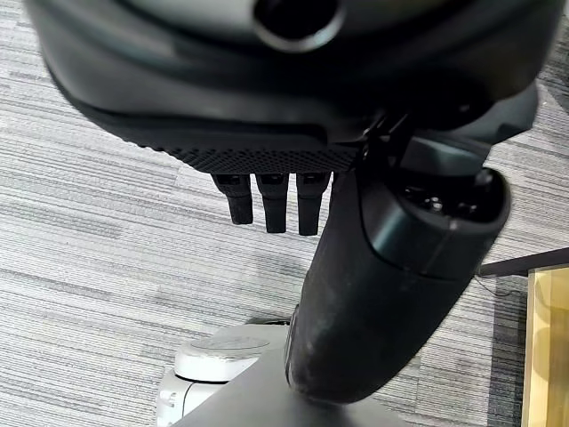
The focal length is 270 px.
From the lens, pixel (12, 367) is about 45.9 centimeters away.
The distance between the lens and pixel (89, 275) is 49.7 centimeters.
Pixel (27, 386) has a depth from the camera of 45.6 centimeters.
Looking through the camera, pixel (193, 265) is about 51.4 centimeters away.
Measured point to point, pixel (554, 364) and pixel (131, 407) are 68.2 centimeters apart.
